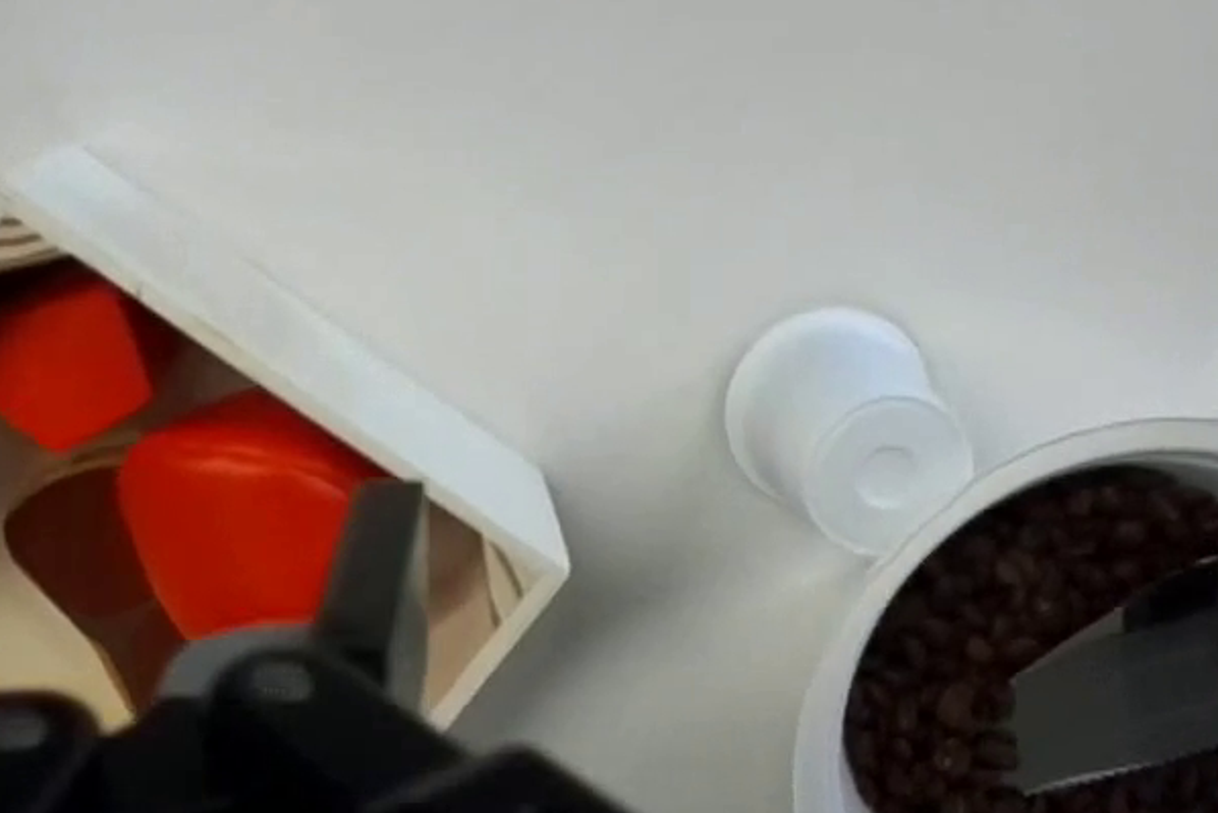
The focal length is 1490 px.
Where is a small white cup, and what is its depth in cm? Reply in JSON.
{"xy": [844, 424], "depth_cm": 31.2}
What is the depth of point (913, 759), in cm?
36.1
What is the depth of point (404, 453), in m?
0.295
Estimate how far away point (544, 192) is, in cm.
34.0
